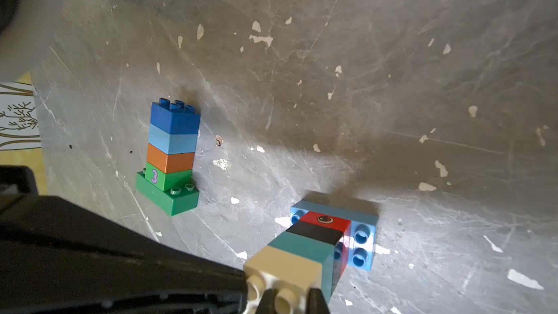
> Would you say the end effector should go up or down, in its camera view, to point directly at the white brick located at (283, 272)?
Up
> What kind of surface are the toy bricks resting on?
A grey, marble-like surface with pale specks
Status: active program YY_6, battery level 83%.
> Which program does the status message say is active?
The active program is YY_6.
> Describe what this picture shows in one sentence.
A black gripper is near a stack of colourful toy building bricks, with a second stack of bricks standing nearby.
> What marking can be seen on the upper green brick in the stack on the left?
It has the number 3 on it.
